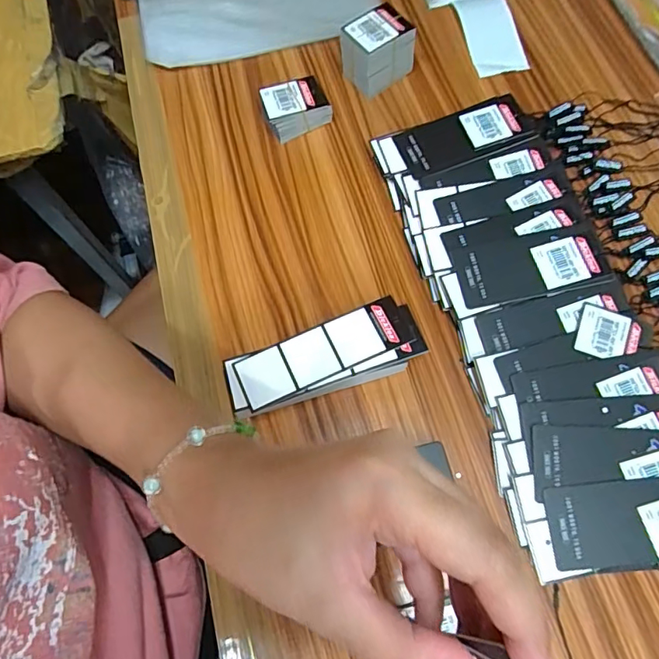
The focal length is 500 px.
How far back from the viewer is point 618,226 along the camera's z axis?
0.40 metres

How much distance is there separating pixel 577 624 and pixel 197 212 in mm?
393

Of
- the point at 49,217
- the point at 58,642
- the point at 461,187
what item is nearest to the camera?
the point at 58,642

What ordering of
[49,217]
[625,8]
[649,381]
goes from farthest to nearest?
1. [49,217]
2. [625,8]
3. [649,381]

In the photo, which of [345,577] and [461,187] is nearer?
[345,577]

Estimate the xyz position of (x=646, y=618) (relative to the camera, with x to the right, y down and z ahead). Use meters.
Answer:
(0.189, 0.172, 0.300)

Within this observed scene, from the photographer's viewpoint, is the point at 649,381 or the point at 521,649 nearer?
the point at 521,649

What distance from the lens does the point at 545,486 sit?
0.32m

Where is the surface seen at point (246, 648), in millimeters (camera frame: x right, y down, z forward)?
(-51, 195, 308)

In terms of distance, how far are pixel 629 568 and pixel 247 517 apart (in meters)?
0.27

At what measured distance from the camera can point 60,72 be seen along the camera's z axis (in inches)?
18.77

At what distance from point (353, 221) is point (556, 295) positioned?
164mm

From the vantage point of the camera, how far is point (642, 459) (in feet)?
1.05

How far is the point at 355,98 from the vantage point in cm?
46.1

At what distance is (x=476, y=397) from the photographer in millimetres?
352

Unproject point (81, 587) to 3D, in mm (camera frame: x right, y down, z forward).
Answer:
(-126, 131, 257)

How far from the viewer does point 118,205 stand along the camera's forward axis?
0.65 meters

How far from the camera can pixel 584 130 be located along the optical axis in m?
0.43

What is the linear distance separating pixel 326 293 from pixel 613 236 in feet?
0.76

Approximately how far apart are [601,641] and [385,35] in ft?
1.51

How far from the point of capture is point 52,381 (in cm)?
25.6

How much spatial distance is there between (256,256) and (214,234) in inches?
1.63

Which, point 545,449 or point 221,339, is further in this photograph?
point 221,339
